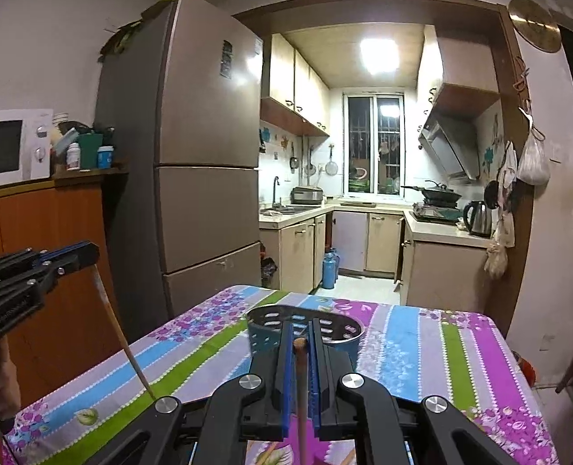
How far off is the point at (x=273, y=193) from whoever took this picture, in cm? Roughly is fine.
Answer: 263 centimetres.
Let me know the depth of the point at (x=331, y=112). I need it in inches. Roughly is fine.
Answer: 129 inches.
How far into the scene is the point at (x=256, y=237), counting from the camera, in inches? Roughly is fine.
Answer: 51 inches.
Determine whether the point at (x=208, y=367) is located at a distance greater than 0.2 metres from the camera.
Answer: Yes.
